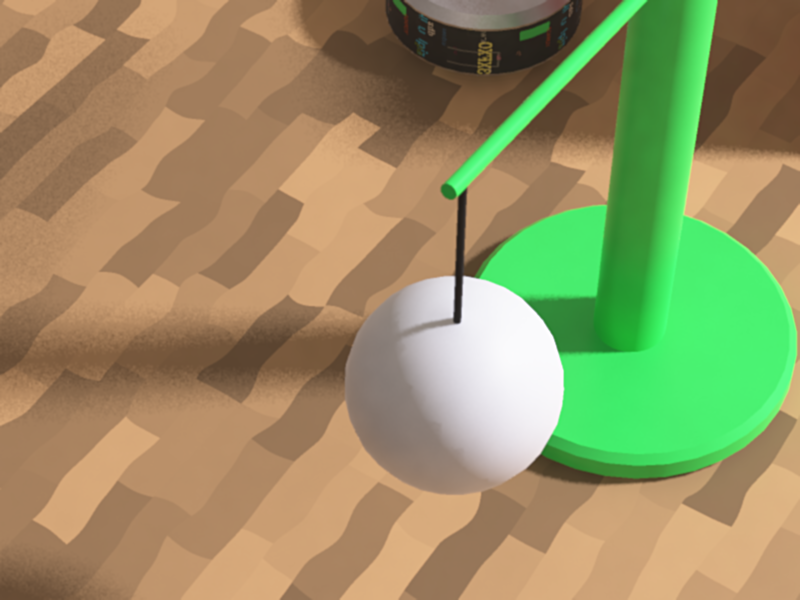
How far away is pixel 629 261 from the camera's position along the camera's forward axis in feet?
2.616

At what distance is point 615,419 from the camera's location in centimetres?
81.6

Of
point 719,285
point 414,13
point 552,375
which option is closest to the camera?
point 552,375

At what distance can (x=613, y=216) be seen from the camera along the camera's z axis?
31.02 inches

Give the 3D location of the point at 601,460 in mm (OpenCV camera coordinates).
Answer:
(73, 58, 808)

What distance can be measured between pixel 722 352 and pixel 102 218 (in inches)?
9.94

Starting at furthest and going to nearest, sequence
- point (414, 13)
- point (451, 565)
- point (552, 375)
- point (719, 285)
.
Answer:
point (414, 13) > point (719, 285) > point (451, 565) > point (552, 375)

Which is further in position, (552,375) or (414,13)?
(414,13)

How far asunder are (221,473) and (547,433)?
0.184m

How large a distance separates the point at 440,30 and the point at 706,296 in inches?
6.58

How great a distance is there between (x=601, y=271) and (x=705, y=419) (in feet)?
0.217

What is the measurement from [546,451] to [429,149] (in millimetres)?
162

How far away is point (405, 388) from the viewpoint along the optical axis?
652 millimetres

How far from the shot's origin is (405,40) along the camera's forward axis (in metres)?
0.950

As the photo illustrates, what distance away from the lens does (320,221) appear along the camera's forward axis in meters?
0.895

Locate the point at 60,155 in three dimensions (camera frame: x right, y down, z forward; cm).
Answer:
(-13.9, -5.9, 91.7)

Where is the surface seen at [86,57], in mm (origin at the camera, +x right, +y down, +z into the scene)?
(-134, -103, 954)

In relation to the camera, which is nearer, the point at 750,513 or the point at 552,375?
the point at 552,375

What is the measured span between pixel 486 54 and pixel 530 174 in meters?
0.058

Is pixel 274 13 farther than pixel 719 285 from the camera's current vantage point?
Yes

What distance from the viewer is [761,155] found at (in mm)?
920

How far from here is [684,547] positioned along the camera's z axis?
798mm

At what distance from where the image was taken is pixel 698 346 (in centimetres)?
83.8
